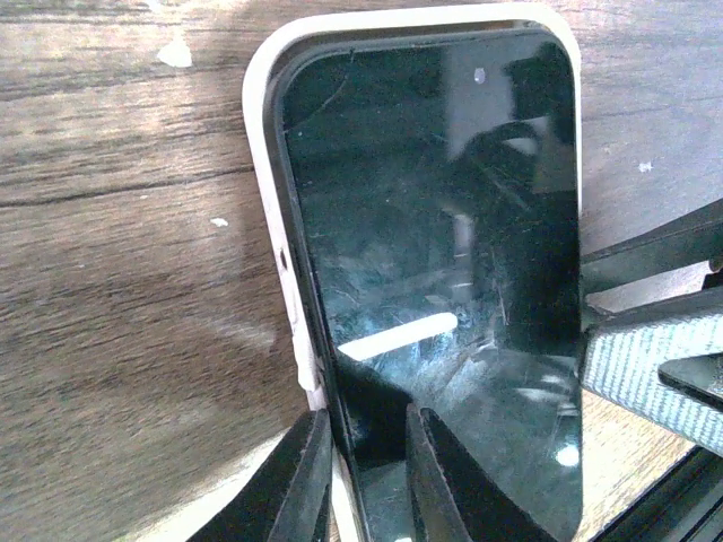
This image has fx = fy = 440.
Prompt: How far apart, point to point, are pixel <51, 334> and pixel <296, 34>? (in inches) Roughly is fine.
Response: About 3 inches

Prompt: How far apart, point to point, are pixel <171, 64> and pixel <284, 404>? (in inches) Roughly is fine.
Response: About 3 inches

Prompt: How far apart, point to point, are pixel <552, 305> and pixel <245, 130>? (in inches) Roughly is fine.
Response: About 3 inches

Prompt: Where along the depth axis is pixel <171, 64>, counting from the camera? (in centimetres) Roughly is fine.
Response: About 8 centimetres

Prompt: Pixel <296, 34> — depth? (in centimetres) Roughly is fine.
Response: About 8 centimetres

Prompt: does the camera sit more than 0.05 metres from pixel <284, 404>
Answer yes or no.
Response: Yes

